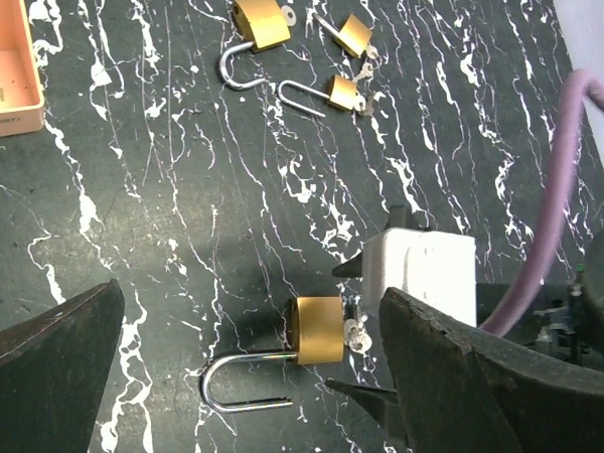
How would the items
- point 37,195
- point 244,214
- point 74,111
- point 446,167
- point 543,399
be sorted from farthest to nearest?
point 446,167 > point 244,214 > point 74,111 > point 37,195 > point 543,399

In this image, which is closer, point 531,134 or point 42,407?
point 42,407

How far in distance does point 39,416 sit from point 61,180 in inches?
10.10

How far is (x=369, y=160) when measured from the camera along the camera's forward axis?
0.458 metres

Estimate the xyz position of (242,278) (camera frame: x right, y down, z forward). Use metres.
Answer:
(-0.051, 0.044, 0.364)

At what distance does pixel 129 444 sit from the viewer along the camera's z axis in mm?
298

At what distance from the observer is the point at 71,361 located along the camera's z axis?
101mm

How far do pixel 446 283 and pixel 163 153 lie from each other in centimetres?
24.2

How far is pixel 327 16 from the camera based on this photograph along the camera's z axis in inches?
18.05

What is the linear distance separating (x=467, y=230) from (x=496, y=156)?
0.377 ft

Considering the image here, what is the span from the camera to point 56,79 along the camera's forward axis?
308 millimetres

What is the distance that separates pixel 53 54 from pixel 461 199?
436mm

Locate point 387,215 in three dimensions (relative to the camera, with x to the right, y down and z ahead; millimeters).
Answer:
(86, -11, 459)

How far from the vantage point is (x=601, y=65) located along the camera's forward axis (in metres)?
0.695

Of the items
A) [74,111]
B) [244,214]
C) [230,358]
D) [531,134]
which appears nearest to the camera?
[74,111]

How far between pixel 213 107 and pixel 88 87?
103 mm

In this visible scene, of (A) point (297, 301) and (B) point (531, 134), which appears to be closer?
(A) point (297, 301)

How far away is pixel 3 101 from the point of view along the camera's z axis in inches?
11.22

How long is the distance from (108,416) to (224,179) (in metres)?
0.204

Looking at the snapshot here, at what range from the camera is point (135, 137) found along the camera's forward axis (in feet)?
1.095

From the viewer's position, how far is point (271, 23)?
39.8 cm

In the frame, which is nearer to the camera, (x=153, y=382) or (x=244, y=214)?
(x=153, y=382)

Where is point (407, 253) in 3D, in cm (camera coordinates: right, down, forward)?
(4.7, 1.2, 20.2)
